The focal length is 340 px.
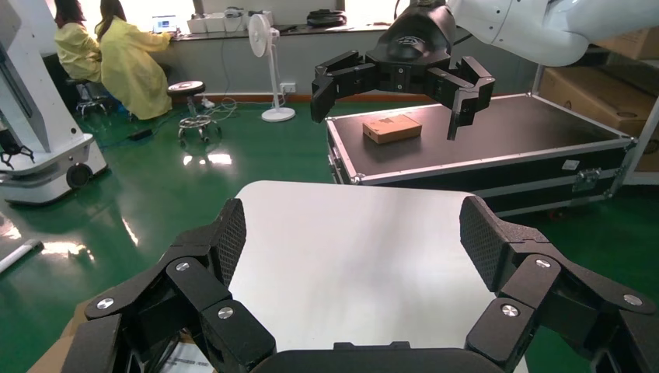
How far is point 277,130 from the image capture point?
3.09 m

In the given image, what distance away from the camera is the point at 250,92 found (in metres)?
3.76

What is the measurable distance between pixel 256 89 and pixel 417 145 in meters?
2.66

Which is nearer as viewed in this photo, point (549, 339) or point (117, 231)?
point (549, 339)

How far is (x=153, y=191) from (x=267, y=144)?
981 millimetres

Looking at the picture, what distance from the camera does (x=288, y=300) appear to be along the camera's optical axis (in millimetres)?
549

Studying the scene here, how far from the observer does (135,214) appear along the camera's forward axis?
203.7cm

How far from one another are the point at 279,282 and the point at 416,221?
29.9cm

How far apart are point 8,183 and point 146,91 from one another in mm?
1519

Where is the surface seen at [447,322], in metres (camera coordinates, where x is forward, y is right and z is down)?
(0.494, 0.172, 0.194)

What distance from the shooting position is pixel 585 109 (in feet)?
6.62

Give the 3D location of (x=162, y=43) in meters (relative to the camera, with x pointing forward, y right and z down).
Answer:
(3.314, -1.655, -1.451)

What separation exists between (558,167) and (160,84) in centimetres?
342.0

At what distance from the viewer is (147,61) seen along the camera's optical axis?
10.421 feet

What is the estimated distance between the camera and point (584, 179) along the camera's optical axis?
5.155ft

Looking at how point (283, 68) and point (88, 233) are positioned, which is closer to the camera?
point (88, 233)

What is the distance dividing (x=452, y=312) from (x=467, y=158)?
1054 mm

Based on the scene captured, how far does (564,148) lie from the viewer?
1.46 meters

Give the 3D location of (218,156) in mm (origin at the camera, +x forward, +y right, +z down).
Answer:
(2659, -878, -268)

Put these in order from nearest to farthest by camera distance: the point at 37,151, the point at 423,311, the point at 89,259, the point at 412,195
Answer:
the point at 423,311
the point at 412,195
the point at 89,259
the point at 37,151

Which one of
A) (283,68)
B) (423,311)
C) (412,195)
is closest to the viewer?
(423,311)

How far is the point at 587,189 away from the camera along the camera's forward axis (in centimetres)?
161.9

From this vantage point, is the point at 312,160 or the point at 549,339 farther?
the point at 312,160
